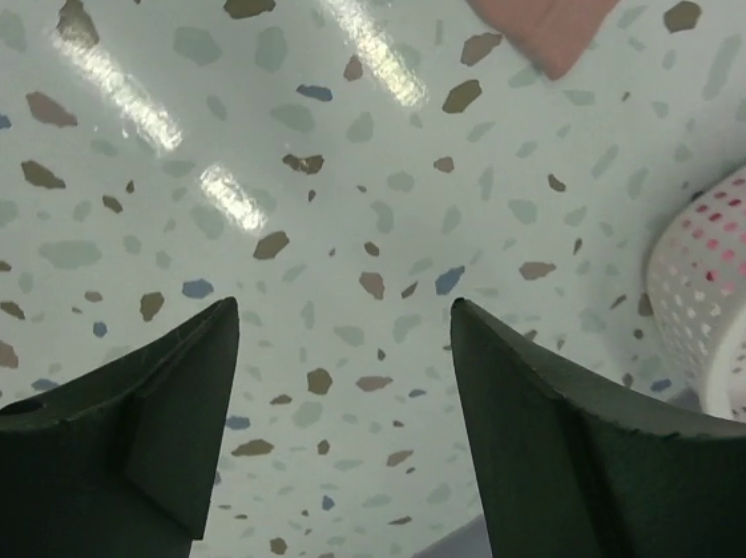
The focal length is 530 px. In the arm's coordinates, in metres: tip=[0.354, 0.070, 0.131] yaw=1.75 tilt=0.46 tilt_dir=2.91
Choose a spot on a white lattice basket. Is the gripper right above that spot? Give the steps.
White lattice basket: at (705, 266)
Spot straight below the gripper: (297, 177)
Offset right in the image ~ 0.195 m
Offset up in the image ~ -0.040 m
Image right, in the arm's axes = (cos(yaw), sin(yaw)) = (cos(1.75), sin(1.75)) = (-0.178, 0.984)
Image up, in the arm's axes = (-sin(yaw), cos(yaw)) = (-0.984, -0.178)
Move = offset right * image right + offset up * image up = 0.195 * (-0.178, 0.984) + (-0.040) * (-0.984, -0.178) = (0.005, 0.199) m
Goal = tip + move = (0.354, 0.070) + (0.005, 0.199) = (0.359, 0.269) m
Length of the move = sqrt(0.005**2 + 0.199**2) = 0.199 m
Lined up (within 0.02 m)? 0.199 >= 0.02, so no
